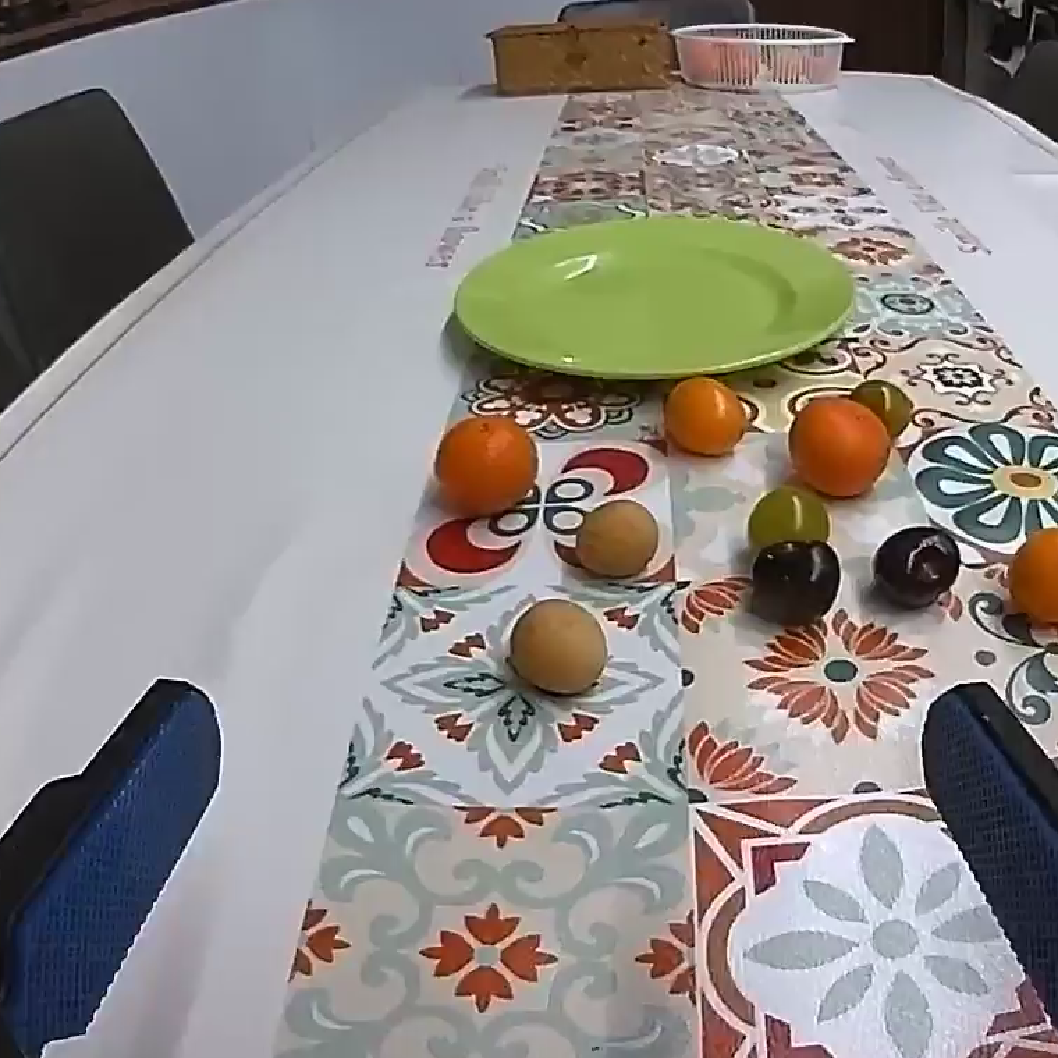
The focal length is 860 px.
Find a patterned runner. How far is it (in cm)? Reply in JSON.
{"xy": [526, 893], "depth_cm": 19.3}
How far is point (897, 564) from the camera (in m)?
0.257
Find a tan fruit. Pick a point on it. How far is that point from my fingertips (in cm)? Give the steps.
Where the fingertips would meet: pixel (569, 668), depth: about 13.1 cm
Tan fruit: pixel (557, 645), depth: about 24.0 cm
Forward = object depth - fingertip depth = 24.0 - 13.1 = 10.9 cm
Right of the fingertips: about -0.4 cm
Down from the fingertips: about 2.2 cm
Distance = sqrt(forward^2 + right^2 + down^2) = sqrt(10.9^2 + (-0.4)^2 + 2.2^2) = 11.1 cm
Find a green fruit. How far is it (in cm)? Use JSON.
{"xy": [787, 519], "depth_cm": 27.6}
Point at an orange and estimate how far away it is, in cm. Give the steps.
Location: (487, 464)
Edges: (433, 467), (538, 467)
Apparent span = 538 - 433 = 105 px
True span: about 3.9 cm
Distance from the camera = focal length * true span / apparent span = 860 * 3.9 / 105 = 31.9 cm
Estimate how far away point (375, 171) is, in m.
0.833
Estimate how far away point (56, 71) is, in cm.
104.8
